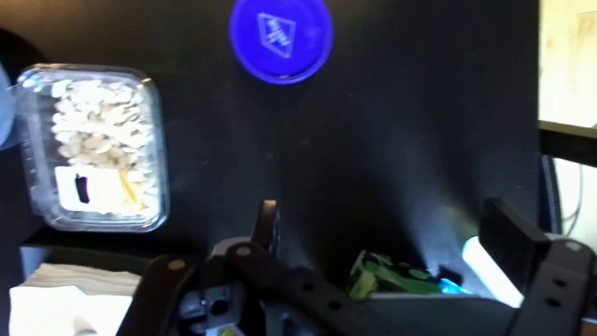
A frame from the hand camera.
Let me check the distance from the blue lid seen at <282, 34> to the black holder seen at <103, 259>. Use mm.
Around 353 millimeters.
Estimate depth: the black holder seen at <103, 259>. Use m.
Around 0.480 meters.
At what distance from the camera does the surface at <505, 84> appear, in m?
Around 0.475 meters.
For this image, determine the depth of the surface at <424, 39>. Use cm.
Around 45.5 centimeters.
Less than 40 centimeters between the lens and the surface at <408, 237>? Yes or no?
No.
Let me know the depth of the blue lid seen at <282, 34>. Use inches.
Around 17.0 inches.
